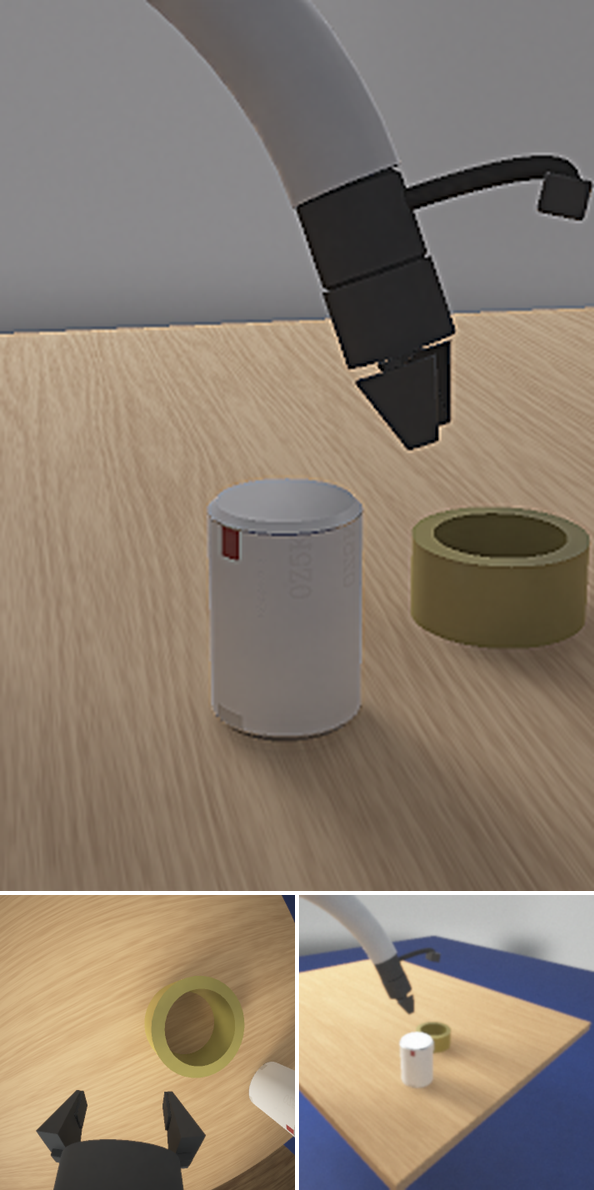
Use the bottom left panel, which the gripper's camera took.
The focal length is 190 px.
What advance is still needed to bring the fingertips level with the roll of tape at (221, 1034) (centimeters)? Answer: Approximately 8 cm
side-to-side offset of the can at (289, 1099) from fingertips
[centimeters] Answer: Right 19 cm
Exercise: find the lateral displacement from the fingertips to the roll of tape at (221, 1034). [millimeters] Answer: Right 107 mm
